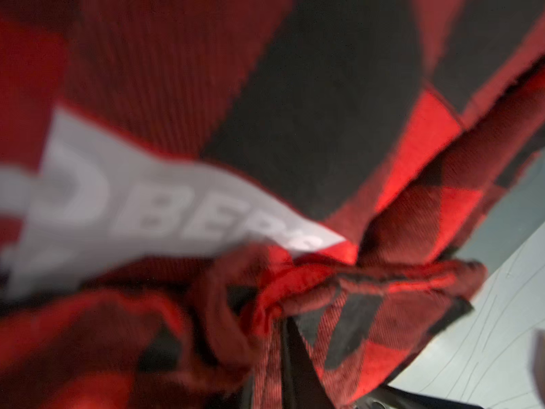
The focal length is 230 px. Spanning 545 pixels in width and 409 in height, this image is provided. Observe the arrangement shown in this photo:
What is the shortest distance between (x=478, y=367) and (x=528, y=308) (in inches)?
6.32

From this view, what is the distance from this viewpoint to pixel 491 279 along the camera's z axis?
472 millimetres

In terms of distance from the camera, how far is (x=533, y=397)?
1.445ft

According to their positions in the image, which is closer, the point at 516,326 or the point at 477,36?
the point at 477,36

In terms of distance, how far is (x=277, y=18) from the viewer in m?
0.04

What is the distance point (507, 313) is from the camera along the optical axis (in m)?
0.46

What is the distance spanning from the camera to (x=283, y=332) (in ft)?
0.27

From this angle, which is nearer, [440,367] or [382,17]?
[382,17]

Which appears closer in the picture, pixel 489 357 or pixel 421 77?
pixel 421 77

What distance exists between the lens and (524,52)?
0.07m

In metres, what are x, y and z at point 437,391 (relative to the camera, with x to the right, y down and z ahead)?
(0.397, 0.420, 0.567)

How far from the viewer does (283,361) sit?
0.239 ft

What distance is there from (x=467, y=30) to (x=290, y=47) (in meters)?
0.05

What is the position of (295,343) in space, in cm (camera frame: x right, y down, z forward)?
(0.8, 4.4, 7.8)

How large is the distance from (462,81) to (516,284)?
590 millimetres

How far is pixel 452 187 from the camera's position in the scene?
87mm

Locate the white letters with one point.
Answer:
(155, 212)

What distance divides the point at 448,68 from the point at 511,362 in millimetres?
665
